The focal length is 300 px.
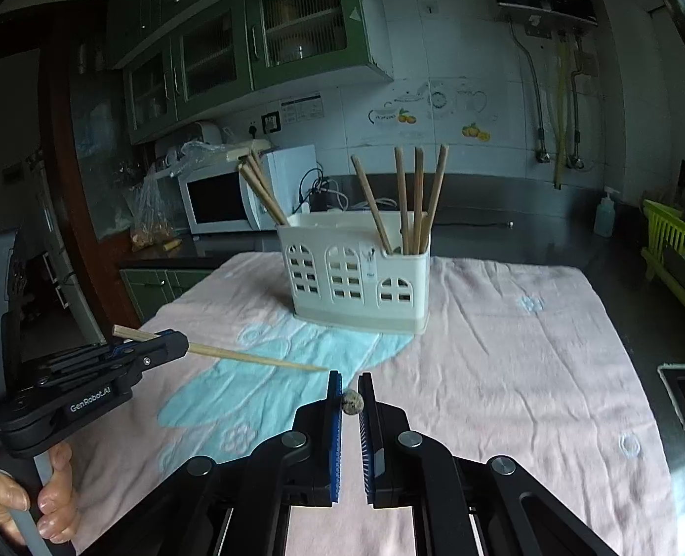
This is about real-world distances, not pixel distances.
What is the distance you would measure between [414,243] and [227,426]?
0.924 feet

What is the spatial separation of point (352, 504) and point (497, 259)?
0.567m

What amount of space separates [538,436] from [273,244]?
2.556 feet

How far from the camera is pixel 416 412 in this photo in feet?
0.877

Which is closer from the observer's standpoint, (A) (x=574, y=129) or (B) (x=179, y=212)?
(A) (x=574, y=129)

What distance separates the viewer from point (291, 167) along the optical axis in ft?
3.037

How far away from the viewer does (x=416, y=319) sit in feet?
1.225

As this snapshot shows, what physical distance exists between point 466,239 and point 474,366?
0.481 meters

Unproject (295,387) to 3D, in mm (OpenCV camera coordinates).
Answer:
(-52, 120, 320)

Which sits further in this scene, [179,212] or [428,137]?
[179,212]

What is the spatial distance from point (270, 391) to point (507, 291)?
0.387 meters

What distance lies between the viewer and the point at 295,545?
0.160 m

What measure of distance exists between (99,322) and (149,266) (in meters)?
0.596

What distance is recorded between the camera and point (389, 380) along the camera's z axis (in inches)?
12.30

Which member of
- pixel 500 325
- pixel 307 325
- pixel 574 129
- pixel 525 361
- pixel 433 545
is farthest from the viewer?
pixel 574 129

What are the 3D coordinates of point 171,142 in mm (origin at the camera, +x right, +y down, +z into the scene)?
(-778, -639, 1135)

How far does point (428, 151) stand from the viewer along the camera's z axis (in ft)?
3.265

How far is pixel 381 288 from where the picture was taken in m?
0.368

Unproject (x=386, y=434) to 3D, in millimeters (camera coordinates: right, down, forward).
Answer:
(13, 44, 77)

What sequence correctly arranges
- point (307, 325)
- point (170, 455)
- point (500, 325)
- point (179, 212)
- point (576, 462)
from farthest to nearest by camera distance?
point (179, 212) → point (307, 325) → point (500, 325) → point (170, 455) → point (576, 462)

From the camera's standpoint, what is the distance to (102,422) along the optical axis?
0.886ft

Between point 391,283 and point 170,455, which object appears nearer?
point 170,455

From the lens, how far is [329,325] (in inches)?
16.57
